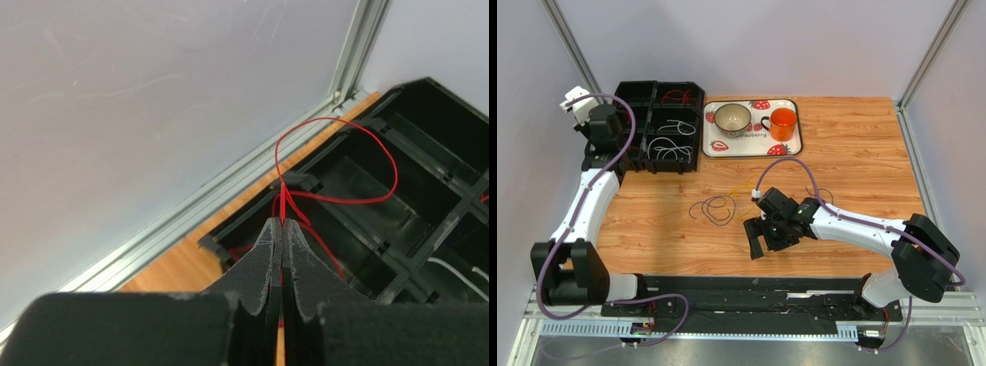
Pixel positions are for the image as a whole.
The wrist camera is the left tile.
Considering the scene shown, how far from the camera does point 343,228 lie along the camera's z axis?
35.7 cm

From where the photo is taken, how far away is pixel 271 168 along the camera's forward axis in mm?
504

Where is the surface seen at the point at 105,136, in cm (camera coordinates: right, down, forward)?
(-11.7, -4.0, 32.1)

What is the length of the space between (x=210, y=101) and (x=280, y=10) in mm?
115

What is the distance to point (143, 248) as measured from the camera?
1.479 ft

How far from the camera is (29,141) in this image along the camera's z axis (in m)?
0.274

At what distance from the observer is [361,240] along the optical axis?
1.125 ft

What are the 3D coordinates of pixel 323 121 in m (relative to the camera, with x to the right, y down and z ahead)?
(0.122, -0.094, 0.542)

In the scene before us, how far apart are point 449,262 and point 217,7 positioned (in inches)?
15.02

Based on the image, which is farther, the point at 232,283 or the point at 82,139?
the point at 82,139

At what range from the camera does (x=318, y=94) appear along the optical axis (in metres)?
0.561

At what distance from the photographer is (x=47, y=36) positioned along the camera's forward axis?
232 mm

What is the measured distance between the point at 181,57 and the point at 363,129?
0.232m

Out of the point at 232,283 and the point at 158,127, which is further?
the point at 158,127

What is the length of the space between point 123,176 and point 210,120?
0.365 ft

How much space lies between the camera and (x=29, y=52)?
0.231 metres

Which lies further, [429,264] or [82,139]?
[429,264]

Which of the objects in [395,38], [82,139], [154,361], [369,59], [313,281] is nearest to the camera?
[154,361]

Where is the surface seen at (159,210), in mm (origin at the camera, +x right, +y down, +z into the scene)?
(-107, 35, 476)

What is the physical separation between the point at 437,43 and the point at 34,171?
456 millimetres

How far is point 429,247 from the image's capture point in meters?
0.336

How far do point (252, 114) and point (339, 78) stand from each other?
0.182m

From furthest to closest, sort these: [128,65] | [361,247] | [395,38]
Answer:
[395,38] → [361,247] → [128,65]
